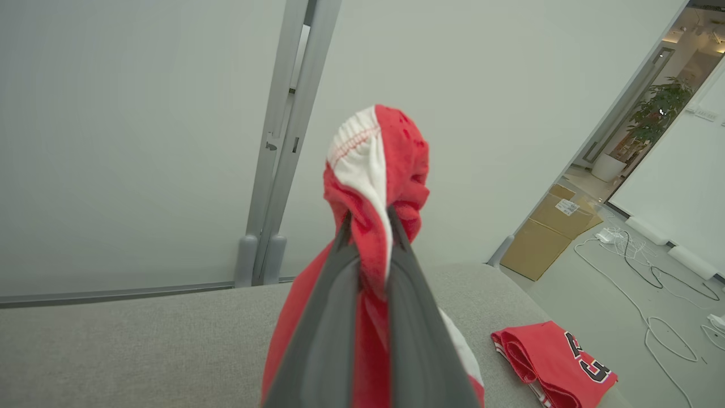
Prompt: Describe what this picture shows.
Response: A gripper holds up a bunched piece of red and white fabric above a grey surface, with another red piece of fabric lying to the right and a box and cables on the floor beyond.

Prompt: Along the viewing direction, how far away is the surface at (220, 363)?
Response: 29.2 cm

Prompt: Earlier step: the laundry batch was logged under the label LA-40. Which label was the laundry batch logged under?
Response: Label LA-40

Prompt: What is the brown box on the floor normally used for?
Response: It is normally used for packing, storing or shipping things.

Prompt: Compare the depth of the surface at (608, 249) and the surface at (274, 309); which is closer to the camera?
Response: the surface at (274, 309)

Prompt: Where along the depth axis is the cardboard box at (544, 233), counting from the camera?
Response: 121.7 cm

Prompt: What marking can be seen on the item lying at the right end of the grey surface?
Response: It has dark numbers with a white outline printed on it.

